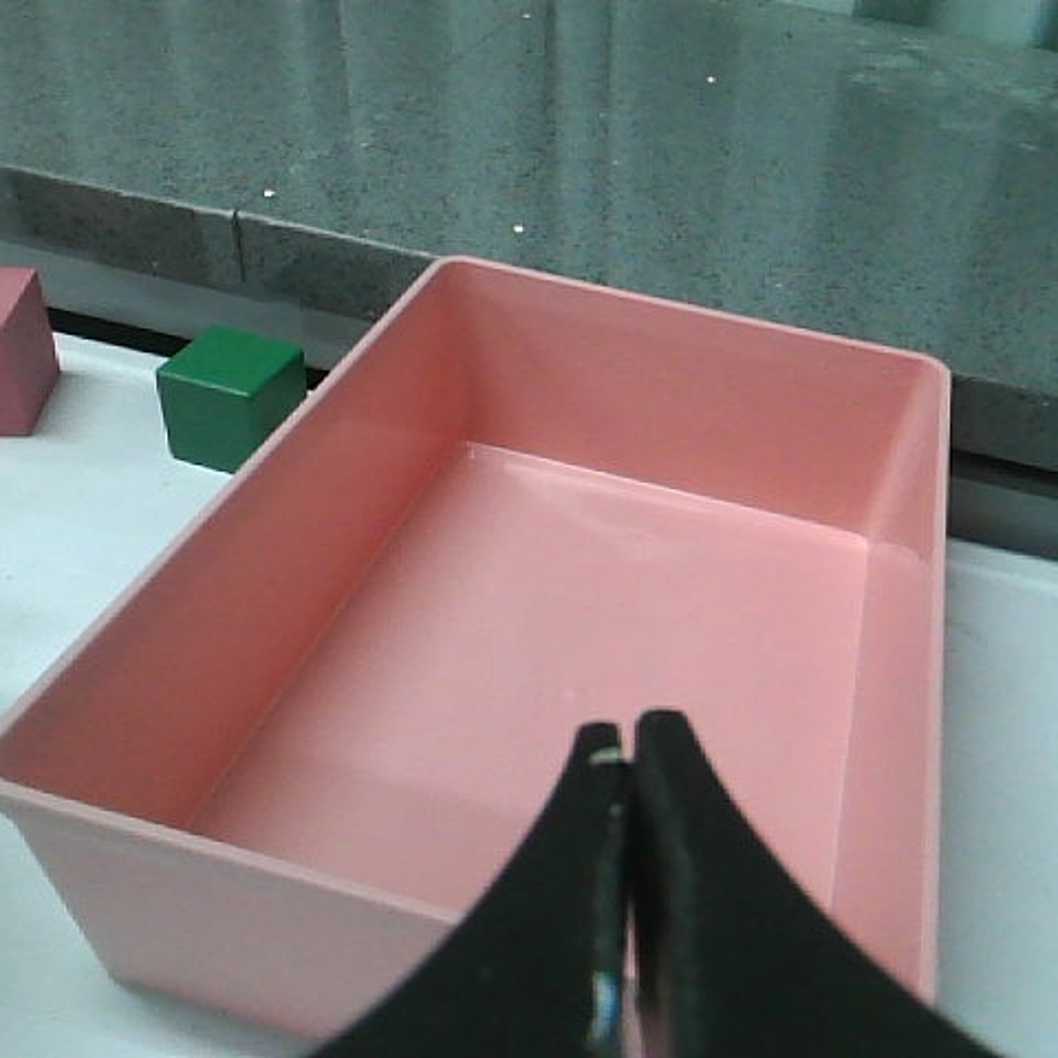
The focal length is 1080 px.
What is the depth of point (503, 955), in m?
0.07
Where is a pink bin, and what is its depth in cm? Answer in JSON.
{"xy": [563, 505], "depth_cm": 53.2}
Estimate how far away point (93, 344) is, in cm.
59.2
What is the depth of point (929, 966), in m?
0.26
